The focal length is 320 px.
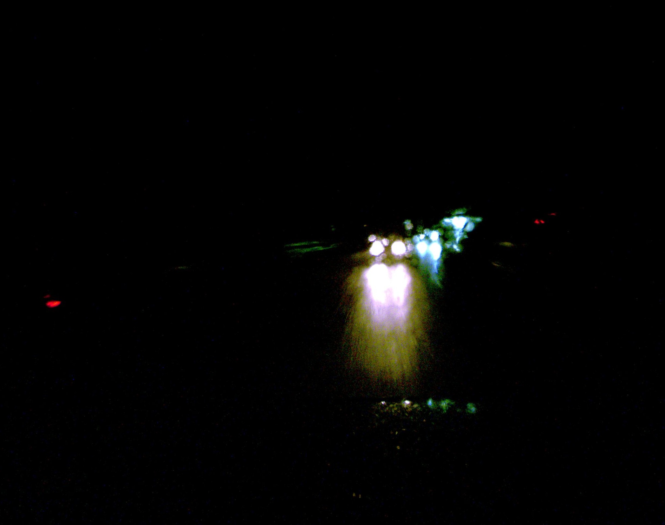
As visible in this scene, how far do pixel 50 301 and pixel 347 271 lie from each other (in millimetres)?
9585

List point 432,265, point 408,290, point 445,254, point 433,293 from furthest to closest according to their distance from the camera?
point 445,254 > point 432,265 > point 408,290 > point 433,293

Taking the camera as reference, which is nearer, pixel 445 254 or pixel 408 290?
pixel 408 290

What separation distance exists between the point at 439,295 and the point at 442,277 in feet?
10.4

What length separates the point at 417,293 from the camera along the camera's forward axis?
8.47 meters

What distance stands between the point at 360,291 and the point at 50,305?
21.8 ft

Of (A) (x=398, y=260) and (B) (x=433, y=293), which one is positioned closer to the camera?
(B) (x=433, y=293)

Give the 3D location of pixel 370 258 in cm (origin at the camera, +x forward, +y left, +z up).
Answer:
(1955, -236, 24)

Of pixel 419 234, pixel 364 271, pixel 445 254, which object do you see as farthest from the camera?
pixel 419 234

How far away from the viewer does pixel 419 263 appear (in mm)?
16138

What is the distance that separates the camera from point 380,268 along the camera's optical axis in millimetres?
14231

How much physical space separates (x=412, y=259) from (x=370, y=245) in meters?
15.5

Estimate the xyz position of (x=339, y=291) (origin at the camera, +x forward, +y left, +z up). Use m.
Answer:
(9.42, -0.21, -0.84)

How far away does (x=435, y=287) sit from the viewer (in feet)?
30.5

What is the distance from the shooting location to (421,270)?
13.1 m

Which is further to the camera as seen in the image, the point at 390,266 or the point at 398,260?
the point at 398,260

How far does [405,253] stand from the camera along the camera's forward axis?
18.0m

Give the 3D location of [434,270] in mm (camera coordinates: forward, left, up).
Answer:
(13228, -4293, -340)

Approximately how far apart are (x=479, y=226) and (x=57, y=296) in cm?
6463

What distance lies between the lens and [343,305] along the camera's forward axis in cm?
774

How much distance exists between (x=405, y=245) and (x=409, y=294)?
33.5ft

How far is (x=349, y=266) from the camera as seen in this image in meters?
15.5

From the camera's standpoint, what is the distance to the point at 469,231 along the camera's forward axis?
1767 inches
